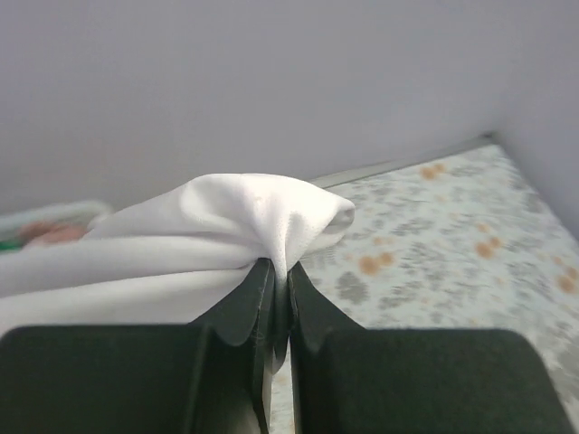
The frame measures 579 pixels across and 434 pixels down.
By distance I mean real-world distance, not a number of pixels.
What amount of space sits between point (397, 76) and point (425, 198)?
29.7 centimetres

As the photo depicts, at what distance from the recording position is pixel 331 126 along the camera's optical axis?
612mm

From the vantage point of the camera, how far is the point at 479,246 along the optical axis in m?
0.73

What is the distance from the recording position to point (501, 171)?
0.85 meters

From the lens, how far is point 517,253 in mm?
736

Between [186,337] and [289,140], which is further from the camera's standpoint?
[289,140]

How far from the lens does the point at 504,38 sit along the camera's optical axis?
0.59 meters

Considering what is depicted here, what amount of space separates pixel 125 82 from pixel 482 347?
0.44 metres

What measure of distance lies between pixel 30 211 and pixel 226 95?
1.030ft

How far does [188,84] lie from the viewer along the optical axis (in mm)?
426

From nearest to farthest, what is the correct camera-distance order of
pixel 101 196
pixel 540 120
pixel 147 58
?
pixel 147 58
pixel 101 196
pixel 540 120

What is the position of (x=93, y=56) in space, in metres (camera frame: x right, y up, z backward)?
(-0.189, 0.164, -0.352)

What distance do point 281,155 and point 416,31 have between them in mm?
277

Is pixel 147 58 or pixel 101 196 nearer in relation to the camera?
pixel 147 58

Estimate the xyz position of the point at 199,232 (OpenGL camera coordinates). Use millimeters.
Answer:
(-46, -7, -199)

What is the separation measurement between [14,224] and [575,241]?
41.90 inches

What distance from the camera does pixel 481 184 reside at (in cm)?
81.6

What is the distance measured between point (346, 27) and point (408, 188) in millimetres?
414

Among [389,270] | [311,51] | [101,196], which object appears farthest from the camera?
[389,270]

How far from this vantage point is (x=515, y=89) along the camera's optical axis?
0.76 meters

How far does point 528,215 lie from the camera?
796mm

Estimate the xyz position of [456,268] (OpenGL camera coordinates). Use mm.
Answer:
(341, -94, -691)

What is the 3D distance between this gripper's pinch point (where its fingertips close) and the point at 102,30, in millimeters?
321

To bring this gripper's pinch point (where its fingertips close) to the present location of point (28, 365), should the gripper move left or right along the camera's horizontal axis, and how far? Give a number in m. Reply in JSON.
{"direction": "left", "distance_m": 0.021}

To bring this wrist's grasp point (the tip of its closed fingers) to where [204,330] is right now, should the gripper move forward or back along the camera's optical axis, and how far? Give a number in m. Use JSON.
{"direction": "back", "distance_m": 0.109}

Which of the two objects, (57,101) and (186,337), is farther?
(57,101)

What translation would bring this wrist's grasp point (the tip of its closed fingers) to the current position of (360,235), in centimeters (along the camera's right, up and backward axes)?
(15.2, -1.1, -53.6)
